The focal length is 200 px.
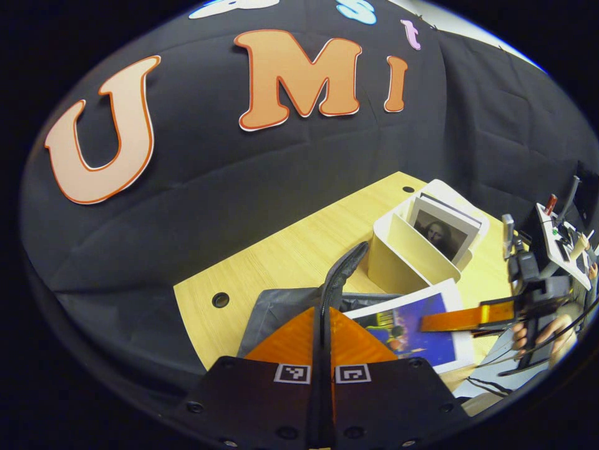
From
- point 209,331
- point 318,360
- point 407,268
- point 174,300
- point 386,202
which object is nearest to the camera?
point 318,360

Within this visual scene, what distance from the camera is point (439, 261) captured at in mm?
372

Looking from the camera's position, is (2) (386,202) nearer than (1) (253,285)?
No

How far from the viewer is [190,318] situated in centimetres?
46.2

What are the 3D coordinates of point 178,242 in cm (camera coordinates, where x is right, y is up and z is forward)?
(-33.0, -5.2, 47.0)

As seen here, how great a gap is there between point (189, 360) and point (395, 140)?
3.926 feet

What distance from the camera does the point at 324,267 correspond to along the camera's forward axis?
1.820 ft

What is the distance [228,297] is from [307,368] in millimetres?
520

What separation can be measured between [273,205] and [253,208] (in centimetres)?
7.0

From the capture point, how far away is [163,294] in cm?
52.1

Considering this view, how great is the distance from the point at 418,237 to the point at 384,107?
556 millimetres

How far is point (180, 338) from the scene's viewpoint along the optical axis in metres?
0.435

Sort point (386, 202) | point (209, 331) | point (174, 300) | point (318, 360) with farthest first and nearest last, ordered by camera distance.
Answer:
1. point (386, 202)
2. point (174, 300)
3. point (209, 331)
4. point (318, 360)

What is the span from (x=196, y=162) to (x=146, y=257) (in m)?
0.319

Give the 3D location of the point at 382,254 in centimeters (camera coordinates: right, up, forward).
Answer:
(18.3, -7.3, 41.1)

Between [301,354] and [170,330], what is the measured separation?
0.645 m

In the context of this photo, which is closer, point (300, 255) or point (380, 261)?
point (380, 261)

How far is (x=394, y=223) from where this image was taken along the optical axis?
1.494 feet

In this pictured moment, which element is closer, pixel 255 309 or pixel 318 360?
pixel 318 360

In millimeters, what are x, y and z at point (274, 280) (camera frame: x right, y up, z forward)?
(-74, -177, 544)

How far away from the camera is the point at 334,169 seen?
65.0 cm

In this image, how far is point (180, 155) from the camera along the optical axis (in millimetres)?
343

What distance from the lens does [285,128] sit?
44.8 centimetres
